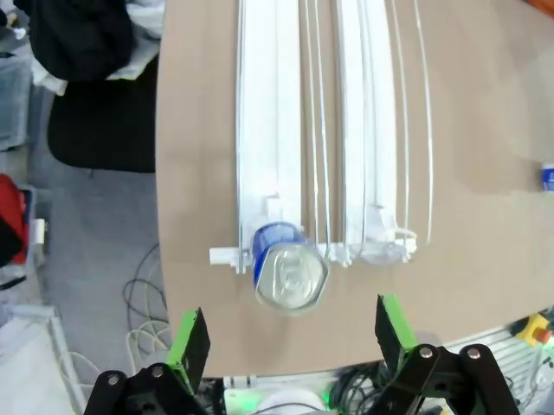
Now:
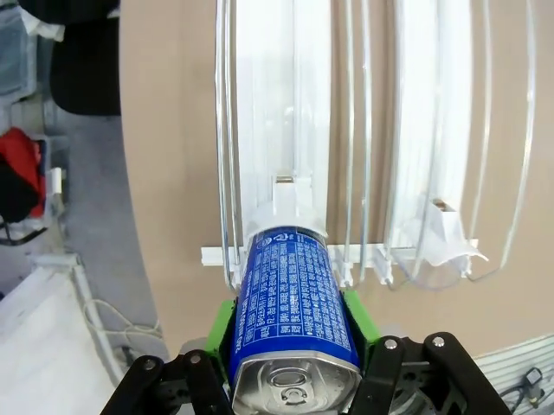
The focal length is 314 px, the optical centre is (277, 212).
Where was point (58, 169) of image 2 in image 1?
[41, 220]
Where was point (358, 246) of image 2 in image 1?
[324, 243]
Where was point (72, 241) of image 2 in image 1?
[50, 293]
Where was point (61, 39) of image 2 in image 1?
[62, 93]
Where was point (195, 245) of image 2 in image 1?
[204, 250]
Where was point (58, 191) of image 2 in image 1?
[40, 241]
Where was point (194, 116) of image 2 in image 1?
[210, 152]
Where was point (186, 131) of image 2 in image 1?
[204, 163]
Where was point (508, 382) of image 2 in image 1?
hidden
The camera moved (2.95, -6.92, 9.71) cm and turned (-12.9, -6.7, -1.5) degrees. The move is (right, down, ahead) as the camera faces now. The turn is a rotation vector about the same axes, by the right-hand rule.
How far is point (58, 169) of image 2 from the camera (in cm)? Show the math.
In image 1: (41, 220)
Lens distortion: too large to triangulate
Depth ~ 105.0 cm
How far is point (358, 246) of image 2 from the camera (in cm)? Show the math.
In image 1: (324, 243)
Lens distortion: small
With the camera's turn undone = (324, 243) rotated by (12.9, 6.7, 1.5) degrees = (363, 174)
Parallax in y = 174 - 246 = -72 px
Pixels from centre = 174 - 212 = -38 px
Depth = (focal length * move down - pixels from centre * move ahead) / parallax = (314 * (-6.92) - (-38) * 9.71) / (-72) = (-2172.88 - (-368.98)) / (-72) = -1803.9 / (-72) = 25.1 cm
